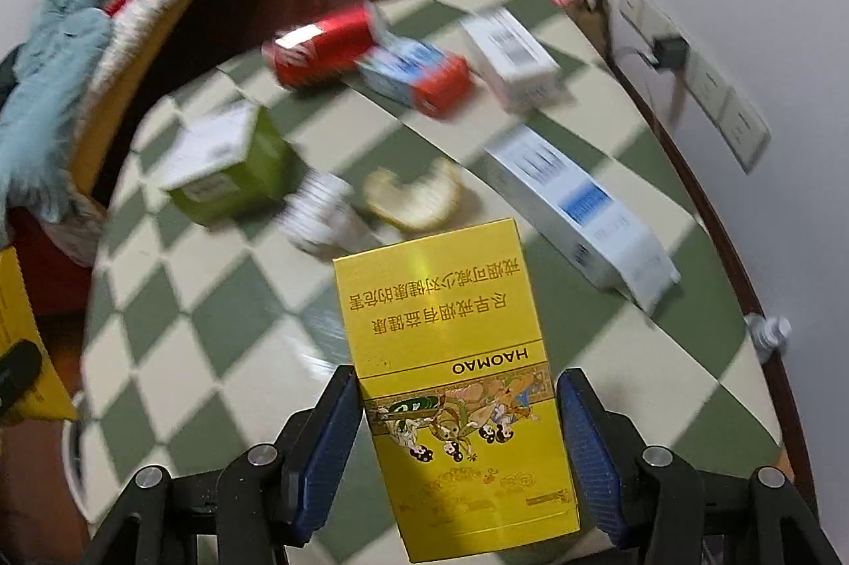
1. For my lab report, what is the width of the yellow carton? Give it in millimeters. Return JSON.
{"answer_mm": 53}
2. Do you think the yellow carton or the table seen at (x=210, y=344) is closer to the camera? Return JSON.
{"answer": "yellow carton"}
